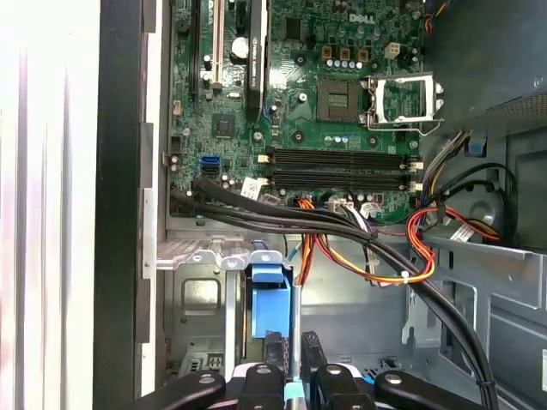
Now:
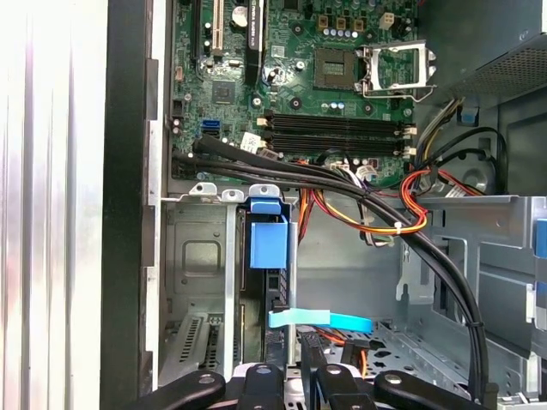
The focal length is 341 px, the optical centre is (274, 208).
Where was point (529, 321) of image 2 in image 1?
[545, 389]
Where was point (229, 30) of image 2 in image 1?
[229, 62]
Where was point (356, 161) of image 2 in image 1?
[361, 197]
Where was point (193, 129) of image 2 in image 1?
[192, 165]
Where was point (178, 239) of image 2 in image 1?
[176, 278]
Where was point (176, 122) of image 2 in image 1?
[174, 159]
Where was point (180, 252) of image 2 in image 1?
[179, 291]
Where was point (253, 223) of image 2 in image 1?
[255, 290]
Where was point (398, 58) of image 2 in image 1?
[404, 89]
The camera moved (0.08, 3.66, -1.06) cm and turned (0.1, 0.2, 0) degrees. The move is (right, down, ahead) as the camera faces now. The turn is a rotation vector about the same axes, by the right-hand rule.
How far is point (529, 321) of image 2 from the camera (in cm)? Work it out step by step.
In image 1: (545, 389)
Lens distortion: small
With the camera's turn undone = (545, 389) rotated by (-0.1, -0.2, 0) degrees = (543, 389)
Disparity in y = 389 - 321 = 68 px
Pixels from centre = 389 - 208 = 181 px
Depth = (focal length * move down - pixels from centre * move ahead) / disparity = (341 * 3.66 - 181 * (-1.06)) / 68 = (1248.06 - (-191.86)) / 68 = 1439.92 / 68 = 21.2 cm
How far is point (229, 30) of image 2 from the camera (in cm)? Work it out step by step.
In image 1: (229, 62)
Lens distortion: small
With the camera's turn undone = (229, 62) rotated by (-0.1, -0.2, 0) degrees = (228, 63)
Disparity in y = 63 - 30 = 33 px
Pixels from centre = 63 - 208 = -145 px
Depth = (focal length * move down - pixels from centre * move ahead) / disparity = (341 * 3.66 - (-145) * (-1.06)) / 33 = (1248.06 - 153.7) / 33 = 1094.36 / 33 = 33.2 cm
